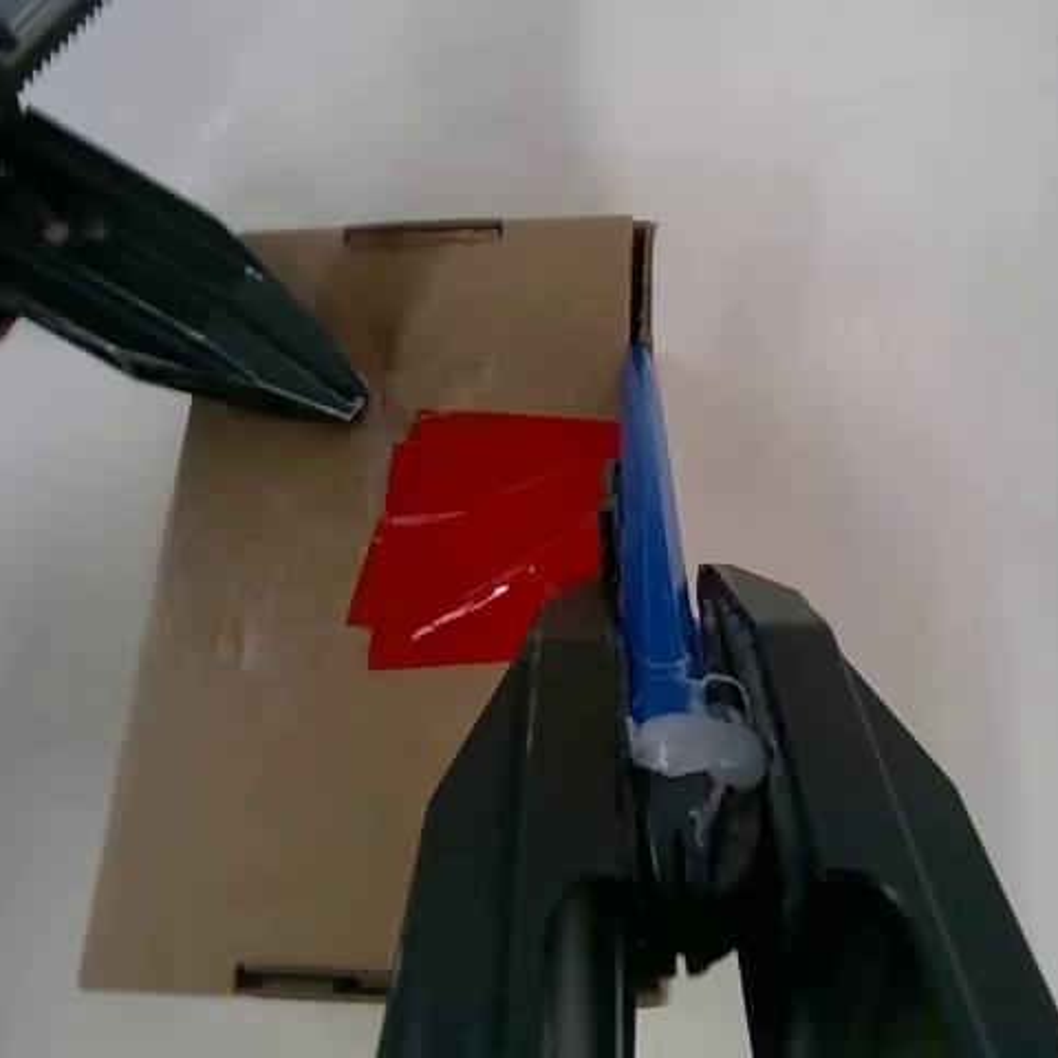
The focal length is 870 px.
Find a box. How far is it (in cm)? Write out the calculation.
Pixel: (547, 296)
Endpoints: (204, 992), (470, 224)
Size in the image = √((470 − 204)² + (992 − 224)²) = 813 px
Physical size ≈ 14.0 cm
Depth = focal length × physical size ÷ size in the image = 870 × 14.0 ÷ 813 = 15.0 cm
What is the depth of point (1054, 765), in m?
0.190
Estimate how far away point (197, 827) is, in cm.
13.6
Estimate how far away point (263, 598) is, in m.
0.151
